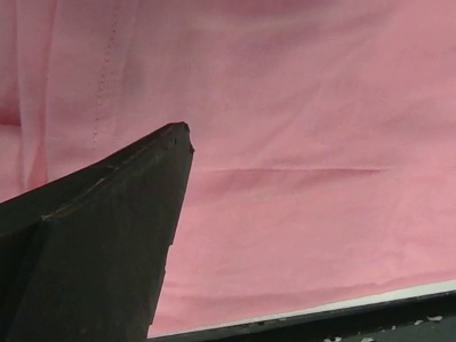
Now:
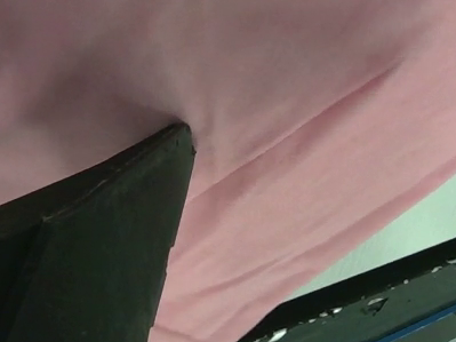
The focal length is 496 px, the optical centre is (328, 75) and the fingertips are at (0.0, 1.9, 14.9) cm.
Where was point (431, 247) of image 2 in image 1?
[417, 299]
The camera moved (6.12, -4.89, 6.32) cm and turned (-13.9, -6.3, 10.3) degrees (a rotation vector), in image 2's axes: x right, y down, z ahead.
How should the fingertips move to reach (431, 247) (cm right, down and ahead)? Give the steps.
In image 1: (417, 299)
Lens distortion: small
With the camera's turn undone = (417, 299) rotated by (13.9, 6.3, -10.3) degrees = (493, 148)
Disparity in y = 148 − 247 = -99 px
Pixels from centre = 148 − 75 = 73 px
Depth = (focal length × move down − pixels from centre × move ahead) ÷ disparity = (496 × (-4.89) − 73 × 6.32) ÷ (-99) = (-2425.44 − 461.36) ÷ (-99) = -2886.8 ÷ (-99) = 29.2 cm
Right of the camera = (x − centre x) × depth ÷ focal length = (431 − 328) × 29.2 ÷ 496 = 6.1 cm
Down from the camera = (y − centre y) × depth ÷ focal length = (247 − 75) × 29.2 ÷ 496 = 10.1 cm
From the fingertips = (right, down, depth) − fingertips = (6.1, 10.1, 29.2) − (0.0, 1.9, 14.9) = (6.1, 8.2, 14.3) cm
Between the fingers? no
